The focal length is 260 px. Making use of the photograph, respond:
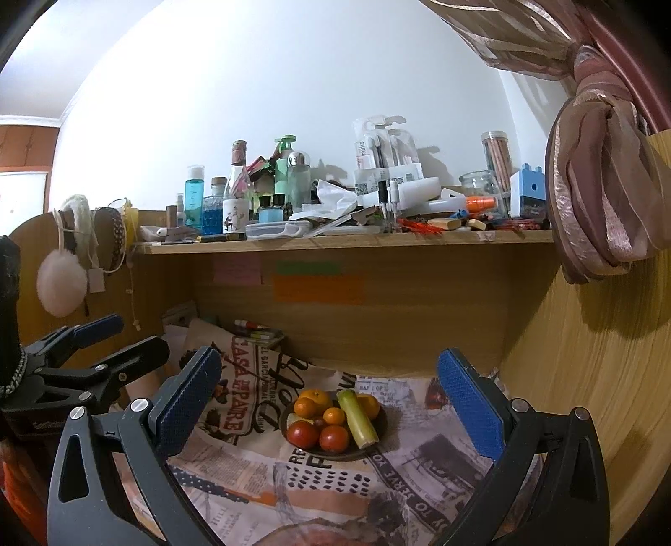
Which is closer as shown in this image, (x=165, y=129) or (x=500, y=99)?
(x=500, y=99)

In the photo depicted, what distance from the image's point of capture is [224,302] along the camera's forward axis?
2.082 ft

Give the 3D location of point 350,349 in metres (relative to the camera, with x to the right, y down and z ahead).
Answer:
(0.050, 0.158, 0.561)

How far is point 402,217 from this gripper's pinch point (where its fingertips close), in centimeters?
22.8

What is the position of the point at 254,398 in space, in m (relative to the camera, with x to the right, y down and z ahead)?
(-0.159, 0.258, 0.502)

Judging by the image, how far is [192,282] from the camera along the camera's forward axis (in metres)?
0.653

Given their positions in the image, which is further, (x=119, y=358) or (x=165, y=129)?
(x=165, y=129)

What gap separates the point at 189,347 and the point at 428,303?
0.521 meters

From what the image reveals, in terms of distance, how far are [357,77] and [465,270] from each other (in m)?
0.489

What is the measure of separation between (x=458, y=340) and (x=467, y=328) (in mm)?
33

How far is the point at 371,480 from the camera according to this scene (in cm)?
29.0

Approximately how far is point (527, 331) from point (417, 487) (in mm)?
308

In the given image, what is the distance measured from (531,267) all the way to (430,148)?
307 mm

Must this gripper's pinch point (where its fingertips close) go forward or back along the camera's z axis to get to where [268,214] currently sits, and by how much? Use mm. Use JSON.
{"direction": "forward", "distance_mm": 215}

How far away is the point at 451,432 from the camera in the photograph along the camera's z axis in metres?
0.365

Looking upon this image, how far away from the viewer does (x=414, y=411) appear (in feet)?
1.494

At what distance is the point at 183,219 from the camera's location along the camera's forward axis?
1.527ft

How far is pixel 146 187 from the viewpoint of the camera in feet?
2.235

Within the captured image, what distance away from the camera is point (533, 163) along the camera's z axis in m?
0.349

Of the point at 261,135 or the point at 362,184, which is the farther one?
the point at 261,135

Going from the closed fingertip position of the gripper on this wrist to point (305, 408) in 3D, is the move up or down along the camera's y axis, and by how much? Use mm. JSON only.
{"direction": "down", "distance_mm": 177}

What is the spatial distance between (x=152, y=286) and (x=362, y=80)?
0.681 m

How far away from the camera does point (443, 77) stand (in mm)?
411

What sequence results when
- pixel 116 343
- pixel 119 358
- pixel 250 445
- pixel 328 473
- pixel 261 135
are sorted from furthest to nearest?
pixel 261 135 → pixel 116 343 → pixel 250 445 → pixel 328 473 → pixel 119 358

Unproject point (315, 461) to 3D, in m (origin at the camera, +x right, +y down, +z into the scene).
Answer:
(-0.020, 0.288, 0.335)

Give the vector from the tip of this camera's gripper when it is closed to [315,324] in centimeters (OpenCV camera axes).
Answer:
(-3.0, 6.7, 44.5)

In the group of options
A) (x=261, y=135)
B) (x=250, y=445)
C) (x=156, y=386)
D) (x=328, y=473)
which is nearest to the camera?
(x=328, y=473)
